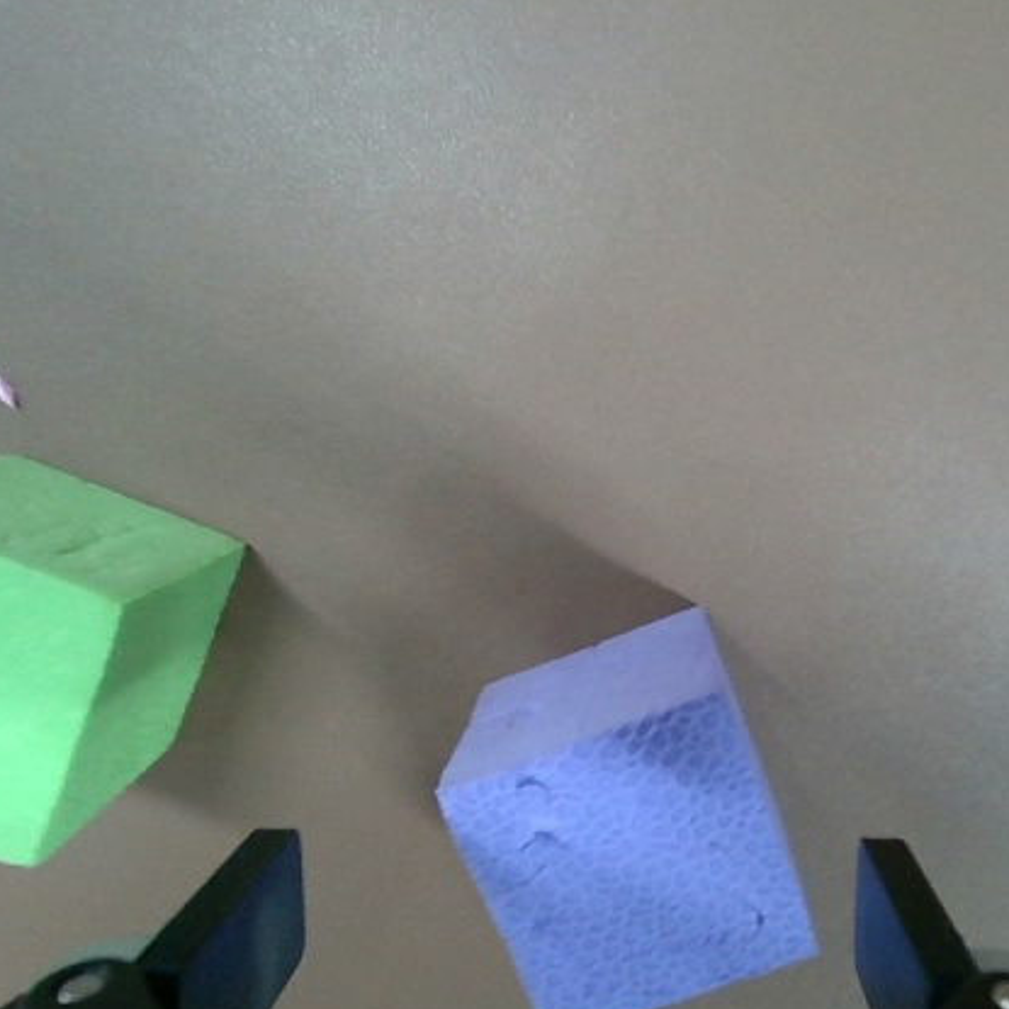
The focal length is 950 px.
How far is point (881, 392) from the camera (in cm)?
22.5
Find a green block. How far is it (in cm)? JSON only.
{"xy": [35, 609], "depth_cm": 17.0}
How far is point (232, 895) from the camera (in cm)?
12.6
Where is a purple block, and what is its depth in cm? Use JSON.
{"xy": [601, 791], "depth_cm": 17.5}
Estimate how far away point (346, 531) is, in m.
0.23
